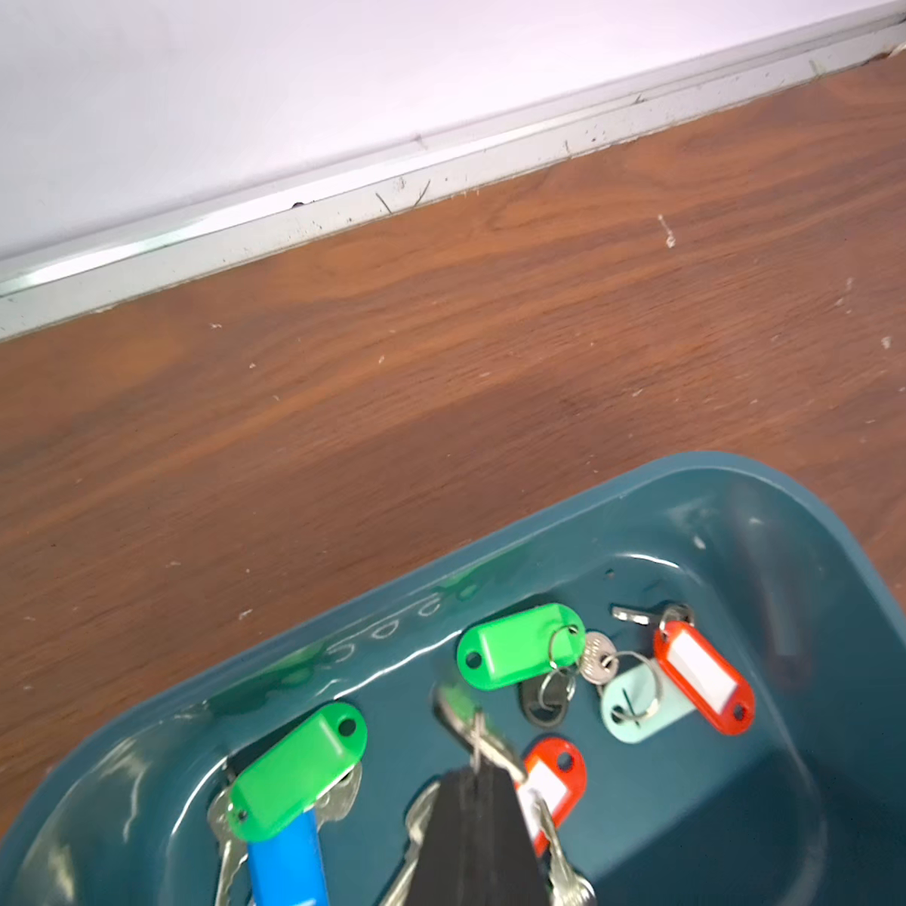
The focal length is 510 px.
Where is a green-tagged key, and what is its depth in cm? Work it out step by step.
Pixel: (279, 787)
Opposite edges: (274, 745), (318, 798)
Span in the image = √((318 - 274)² + (798 - 745)²) = 69 px
Physical span ≈ 2.1 cm
Depth = focal length × physical span / span in the image = 510 × 2.1 / 69 = 15.5 cm
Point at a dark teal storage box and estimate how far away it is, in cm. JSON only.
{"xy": [853, 803], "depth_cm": 17.9}
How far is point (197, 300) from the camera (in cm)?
22.4
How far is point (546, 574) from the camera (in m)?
0.20
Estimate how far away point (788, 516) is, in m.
0.16
